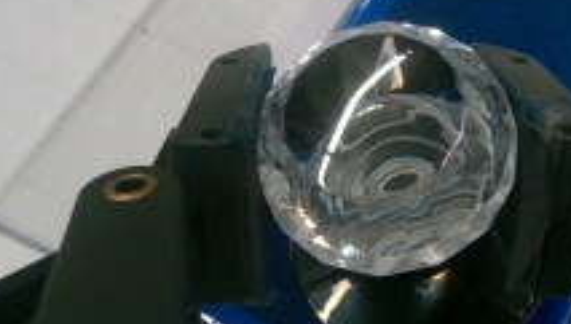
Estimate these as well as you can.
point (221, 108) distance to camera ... 8.7 cm
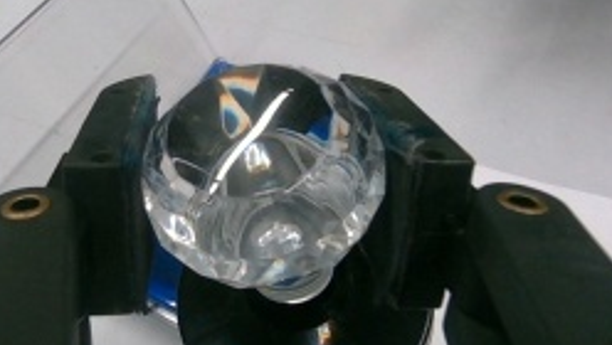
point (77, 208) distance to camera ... 7.6 cm
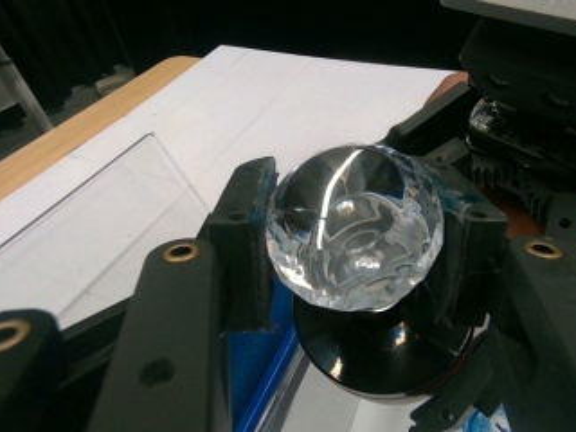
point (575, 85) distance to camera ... 9.3 cm
